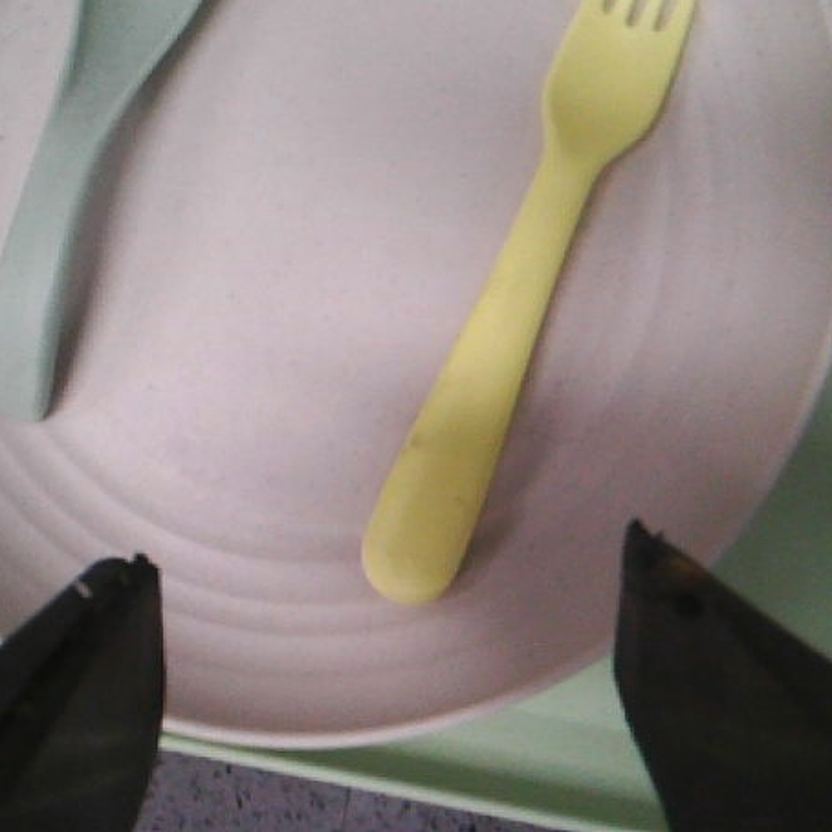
**Quick one: fingertip distance to the grey-green spoon at 88,156? Use a full sentence.**
The grey-green spoon at 88,156 sits 5.7 inches from the gripper's fingertips.

**Quick one: fingertip distance to the yellow fork at 528,283? Use a full sentence.**
The yellow fork at 528,283 sits 4.2 inches from the gripper's fingertips.

